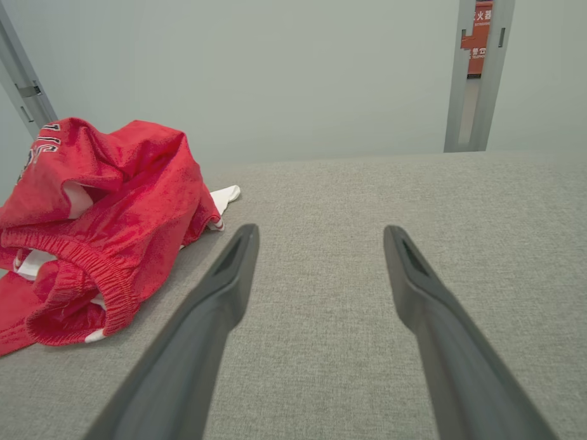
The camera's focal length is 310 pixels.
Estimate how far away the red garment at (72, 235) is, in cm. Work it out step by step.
Real span: about 13.4 cm
Edge pixels: (17, 182), (142, 302)
Span in the image = sqrt((142 - 17)^2 + (302 - 182)^2) = 173 px
Depth = focal length * real span / span in the image = 310 * 13.4 / 173 = 24.0 cm
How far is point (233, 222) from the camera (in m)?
0.336
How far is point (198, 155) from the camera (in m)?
0.782
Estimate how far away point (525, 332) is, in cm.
19.2
